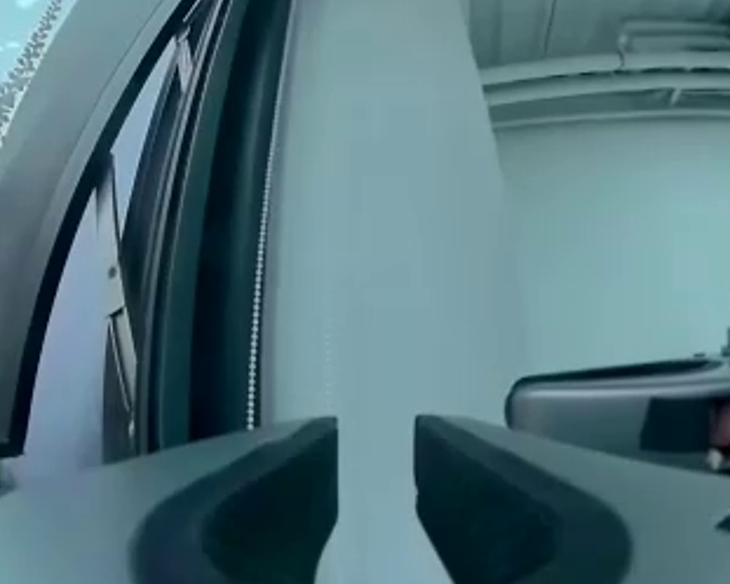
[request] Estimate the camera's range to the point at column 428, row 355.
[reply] Depth: 27.7cm.
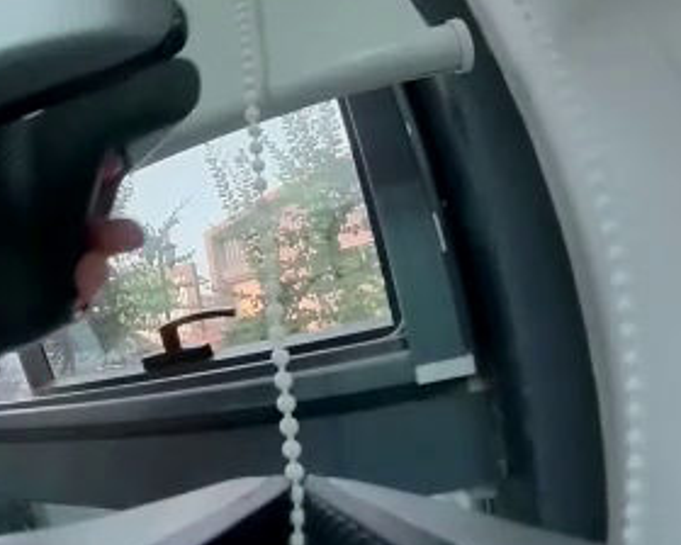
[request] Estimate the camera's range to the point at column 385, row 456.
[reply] Depth: 20.7cm.
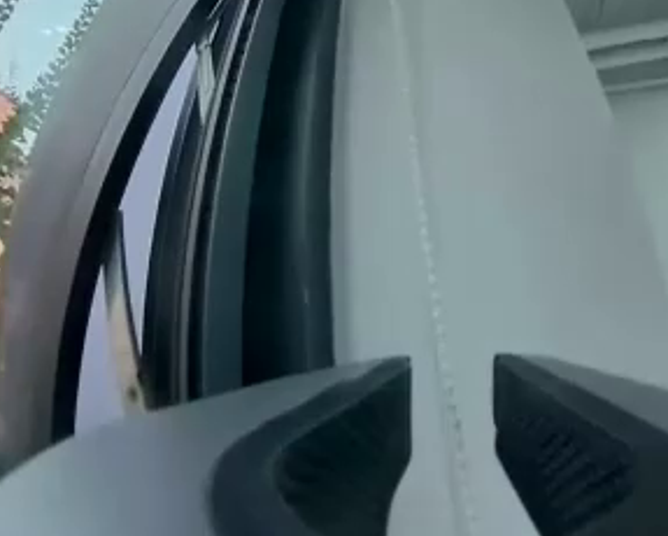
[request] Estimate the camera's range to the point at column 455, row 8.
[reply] Depth: 25.6cm.
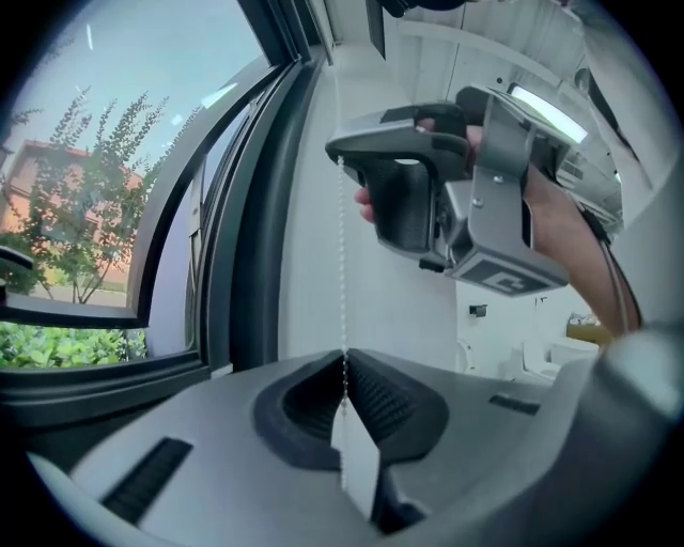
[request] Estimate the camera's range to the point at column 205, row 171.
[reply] Depth: 21.8cm.
